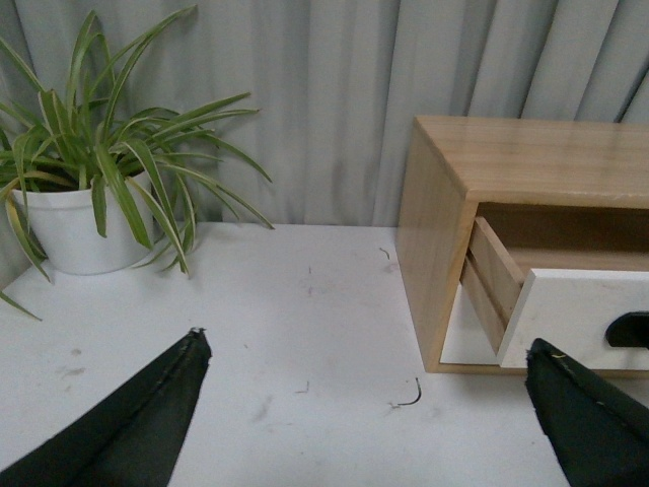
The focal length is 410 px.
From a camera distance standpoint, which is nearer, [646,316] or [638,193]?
[646,316]

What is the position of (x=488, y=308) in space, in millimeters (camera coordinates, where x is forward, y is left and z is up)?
(311, -126, -46)

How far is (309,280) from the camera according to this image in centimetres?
57.5

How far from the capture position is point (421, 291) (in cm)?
46.8

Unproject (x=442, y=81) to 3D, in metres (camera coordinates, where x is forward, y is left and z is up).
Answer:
(0.564, -0.166, 0.235)

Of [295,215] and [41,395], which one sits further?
[295,215]

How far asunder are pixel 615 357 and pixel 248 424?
300 millimetres

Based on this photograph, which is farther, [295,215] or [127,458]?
[295,215]

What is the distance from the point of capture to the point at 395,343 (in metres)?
0.472

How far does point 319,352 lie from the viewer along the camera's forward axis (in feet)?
1.502

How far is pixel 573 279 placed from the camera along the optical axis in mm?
240

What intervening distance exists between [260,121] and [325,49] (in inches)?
5.59

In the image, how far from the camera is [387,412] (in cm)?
38.9

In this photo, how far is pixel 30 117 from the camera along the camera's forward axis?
1.641ft

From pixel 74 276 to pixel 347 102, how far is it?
46.0 cm

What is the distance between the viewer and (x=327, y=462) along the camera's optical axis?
345 millimetres

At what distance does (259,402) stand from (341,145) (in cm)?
40.2

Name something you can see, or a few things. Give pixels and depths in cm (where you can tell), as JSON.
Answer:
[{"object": "drawer", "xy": [578, 316], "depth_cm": 25.5}, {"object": "white pot", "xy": [71, 228], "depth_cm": 51.2}, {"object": "cabinet", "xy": [527, 163]}]
